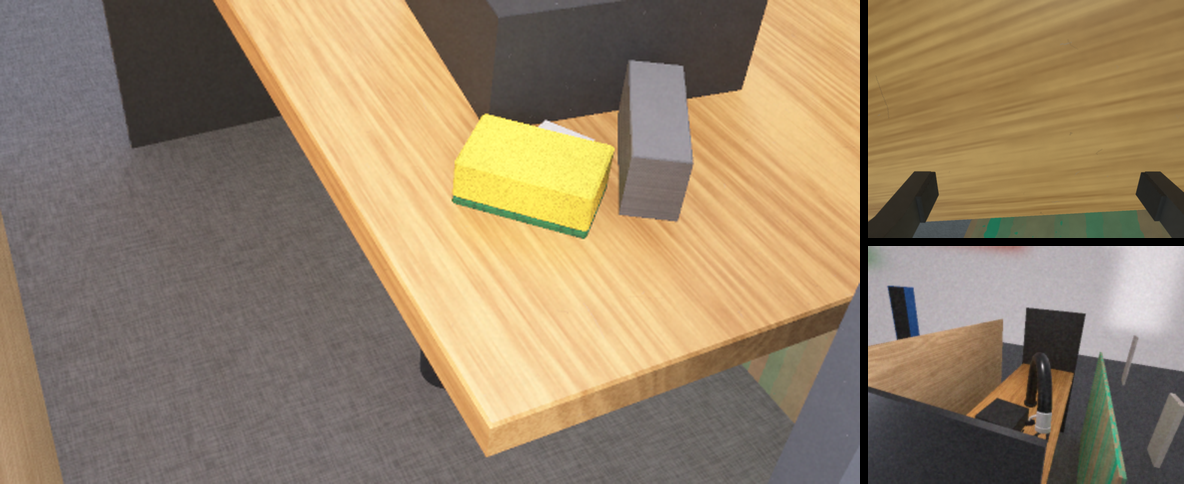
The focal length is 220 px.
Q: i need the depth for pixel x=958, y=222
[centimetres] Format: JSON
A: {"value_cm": 158.0}
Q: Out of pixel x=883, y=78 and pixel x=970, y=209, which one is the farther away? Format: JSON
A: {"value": "pixel x=970, y=209"}
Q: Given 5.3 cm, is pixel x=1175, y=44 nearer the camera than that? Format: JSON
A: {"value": false}
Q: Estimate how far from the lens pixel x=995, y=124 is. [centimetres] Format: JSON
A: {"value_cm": 12.8}
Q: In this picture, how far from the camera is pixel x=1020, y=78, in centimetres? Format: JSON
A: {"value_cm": 11.0}
